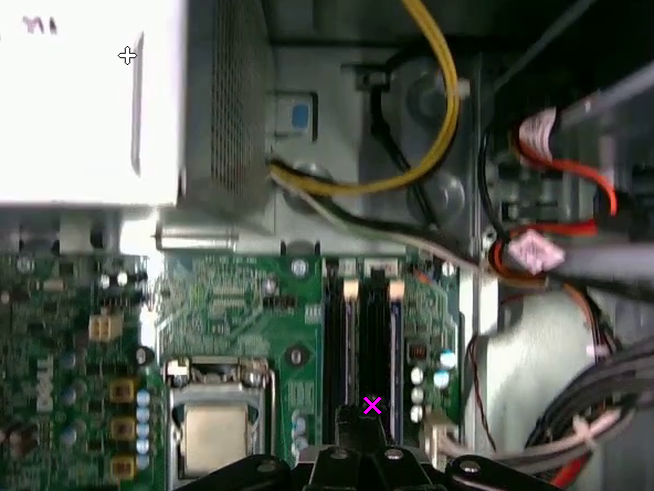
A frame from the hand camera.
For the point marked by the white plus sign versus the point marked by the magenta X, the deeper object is the point marked by the magenta X.
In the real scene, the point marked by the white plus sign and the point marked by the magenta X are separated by 18 cm, point to point.
